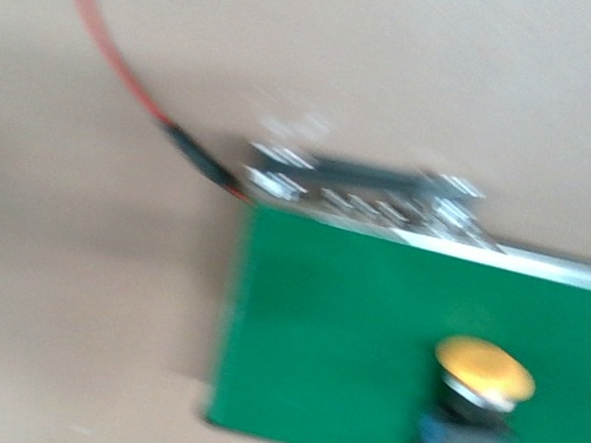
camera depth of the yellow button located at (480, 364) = 10.9 inches.
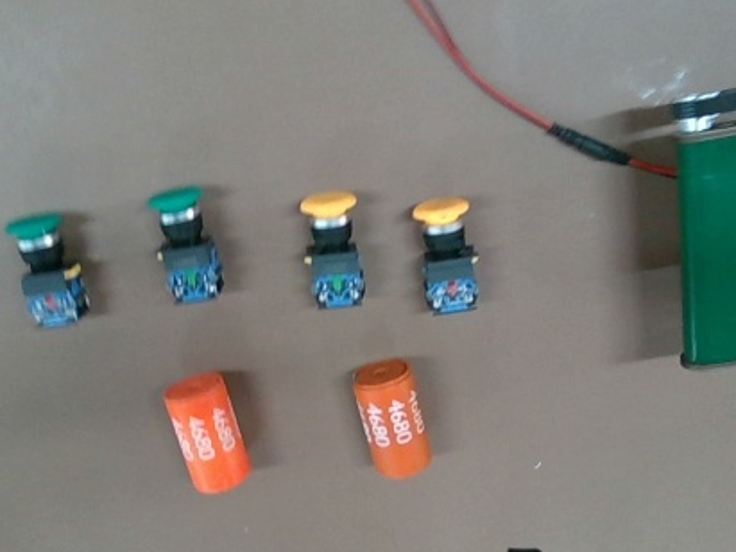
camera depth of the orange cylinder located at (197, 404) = 19.9 inches.
